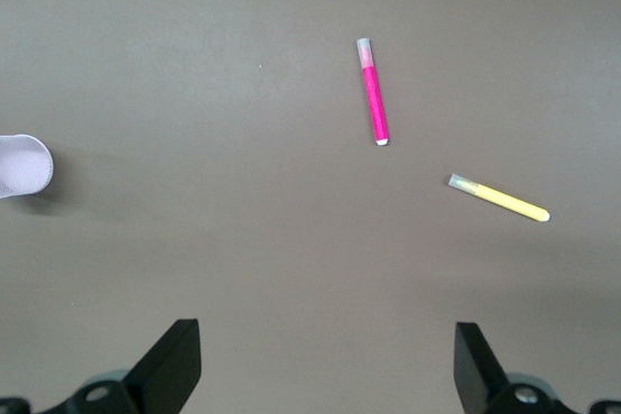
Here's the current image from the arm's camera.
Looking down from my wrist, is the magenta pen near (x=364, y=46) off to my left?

no

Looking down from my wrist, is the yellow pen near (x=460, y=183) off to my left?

no

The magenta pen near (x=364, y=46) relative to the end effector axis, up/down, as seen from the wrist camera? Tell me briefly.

Estimate: 17.4 cm up.

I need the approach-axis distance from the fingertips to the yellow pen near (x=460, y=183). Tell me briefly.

About 38.7 cm.

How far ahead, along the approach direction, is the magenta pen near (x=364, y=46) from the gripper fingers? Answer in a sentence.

It's 39.8 cm.

